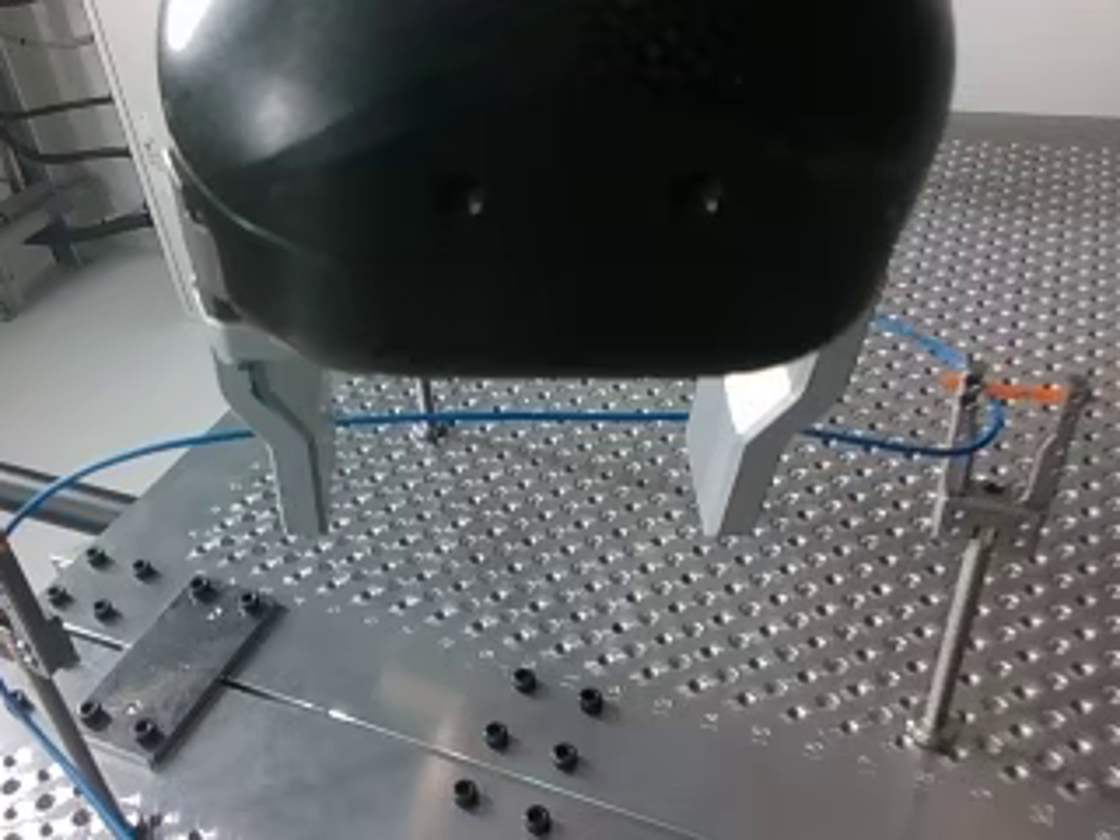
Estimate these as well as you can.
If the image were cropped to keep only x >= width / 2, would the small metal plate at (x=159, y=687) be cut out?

yes

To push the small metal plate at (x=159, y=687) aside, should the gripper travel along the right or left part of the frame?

left

